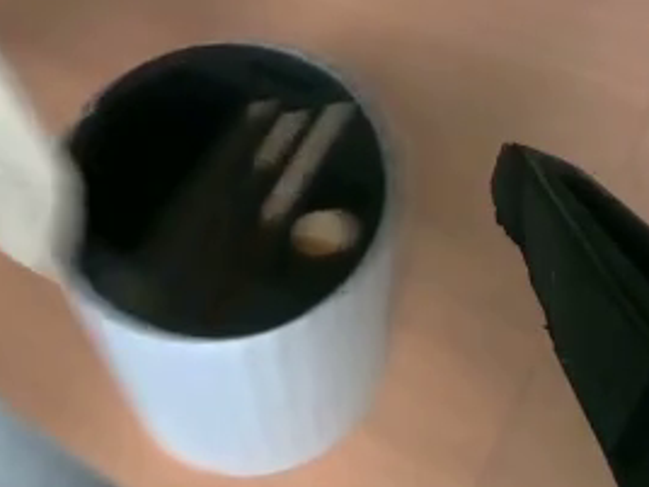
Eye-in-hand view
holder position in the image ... (236, 272)
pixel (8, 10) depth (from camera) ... 67.1 cm
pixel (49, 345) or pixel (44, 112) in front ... Pixel (49, 345)
